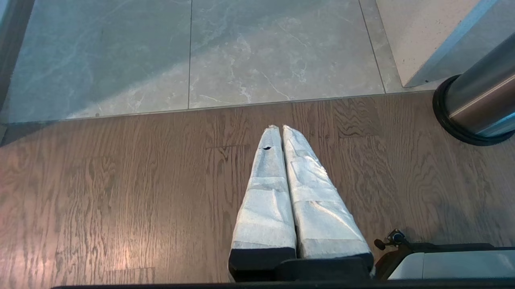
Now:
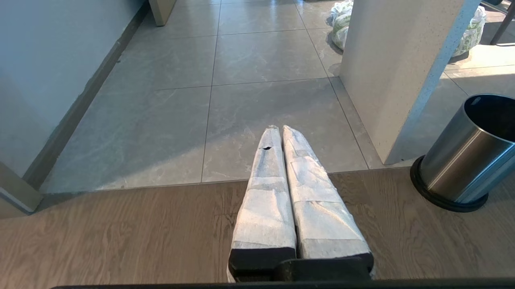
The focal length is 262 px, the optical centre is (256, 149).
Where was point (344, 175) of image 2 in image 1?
[355, 100]
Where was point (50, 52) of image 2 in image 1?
out of view
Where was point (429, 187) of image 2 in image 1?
[451, 115]
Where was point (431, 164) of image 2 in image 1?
[461, 91]
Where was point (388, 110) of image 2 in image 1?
[426, 18]
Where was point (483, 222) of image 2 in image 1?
[503, 157]
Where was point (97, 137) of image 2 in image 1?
[55, 48]
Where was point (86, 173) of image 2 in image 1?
[51, 98]
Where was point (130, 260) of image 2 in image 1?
[118, 198]
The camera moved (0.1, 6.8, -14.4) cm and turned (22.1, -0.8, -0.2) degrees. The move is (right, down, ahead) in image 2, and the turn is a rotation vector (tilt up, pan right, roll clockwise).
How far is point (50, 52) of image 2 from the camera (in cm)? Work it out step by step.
Match in image 1: out of view, so can't triangulate
Depth by eye: about 106.8 cm
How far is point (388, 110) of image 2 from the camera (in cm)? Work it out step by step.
Match in image 1: (426, 18)
Lens distortion: small
Corrected for the turn = (426, 18) rotated by (-22.1, 0.8, 0.2) degrees = (414, 128)
Shift in x = 414 - 388 = 26 px
Pixels from centre = 414 - 256 = 158 px
Depth = (focal length * move right - pixels from centre * move ahead) / shift = (262 * 0.1 - 158 * (-14.4)) / 26 = (26.2 - (-2275.2)) / 26 = 2301.4 / 26 = 88.5 cm
